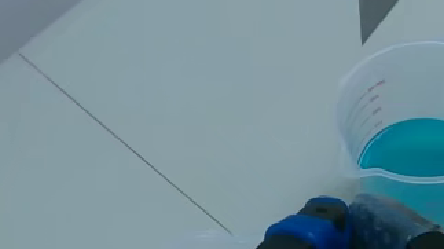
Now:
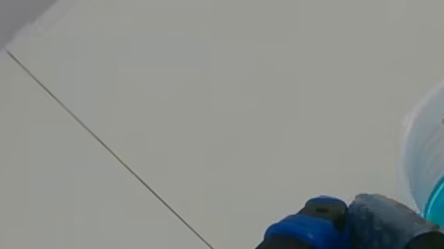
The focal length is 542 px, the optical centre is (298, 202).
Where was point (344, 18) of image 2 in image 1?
[302, 29]
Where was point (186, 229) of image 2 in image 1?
[173, 188]
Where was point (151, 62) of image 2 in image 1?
[145, 62]
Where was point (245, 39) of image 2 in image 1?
[222, 45]
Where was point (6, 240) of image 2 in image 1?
[20, 201]
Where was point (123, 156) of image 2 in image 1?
[120, 134]
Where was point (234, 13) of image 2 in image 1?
[214, 25]
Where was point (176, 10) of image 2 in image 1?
[166, 22]
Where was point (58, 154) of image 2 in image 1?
[65, 134]
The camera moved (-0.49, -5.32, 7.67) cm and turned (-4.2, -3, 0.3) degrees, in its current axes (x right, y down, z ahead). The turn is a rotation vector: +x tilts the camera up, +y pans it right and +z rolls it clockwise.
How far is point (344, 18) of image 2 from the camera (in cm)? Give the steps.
Same point in image 1: (302, 29)
Lens distortion: small
With the camera's turn undone = (302, 29) rotated by (4.2, 3, -0.3) degrees = (330, -16)
Disparity in y = -16 - 18 = -34 px
Pixels from centre = -16 - 202 = -218 px
Depth = (focal length × move down - pixels from centre × move ahead) / disparity = (542 × (-5.32) - (-218) × 7.67) / (-34) = (-2883.44 - (-1672.06)) / (-34) = -1211.38 / (-34) = 35.6 cm
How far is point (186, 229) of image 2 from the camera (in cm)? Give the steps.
Same point in image 1: (173, 188)
Lens distortion: small
With the camera's turn undone = (173, 188) rotated by (4.2, 3, -0.3) degrees = (202, 149)
Disparity in y = 149 - 229 = -80 px
Pixels from centre = 149 - 202 = -53 px
Depth = (focal length × move down - pixels from centre × move ahead) / disparity = (542 × (-5.32) - (-53) × 7.67) / (-80) = (-2883.44 - (-406.51)) / (-80) = -2476.93 / (-80) = 31.0 cm
